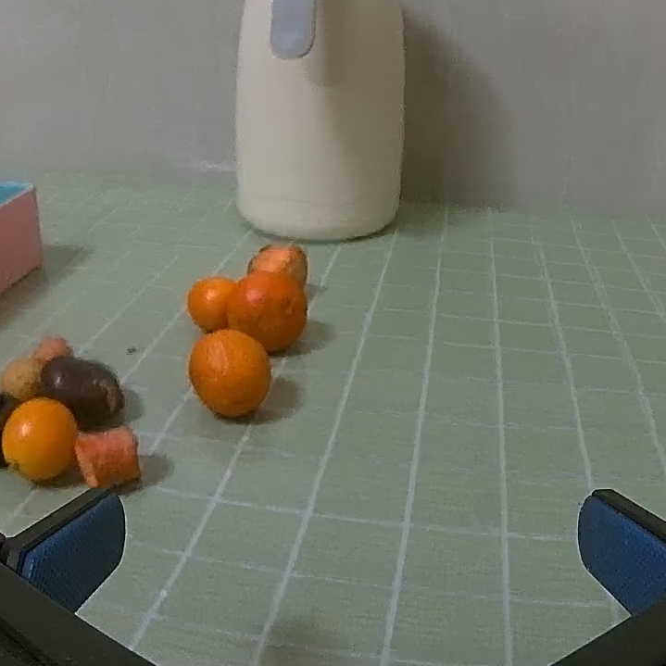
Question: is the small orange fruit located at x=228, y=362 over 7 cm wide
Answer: No.

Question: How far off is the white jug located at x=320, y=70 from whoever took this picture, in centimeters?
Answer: Approximately 44.7 cm.

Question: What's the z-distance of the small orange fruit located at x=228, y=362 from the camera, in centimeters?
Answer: Approximately 29.3 cm.

